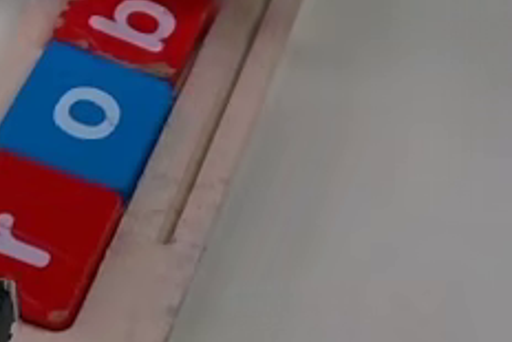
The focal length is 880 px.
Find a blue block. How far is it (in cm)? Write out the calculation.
Location: (84, 118)
Opposite edges: (20, 91), (154, 142)
Size in pixels = √((154 − 20)² + (142 − 91)²) = 143 px
Actual size ≈ 3.2 cm
Depth = focal length × actual size / size in pixels = 880 × 3.2 / 143 = 19.7 cm
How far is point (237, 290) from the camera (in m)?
0.188
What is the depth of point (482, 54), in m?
0.225
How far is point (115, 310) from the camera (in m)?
0.179
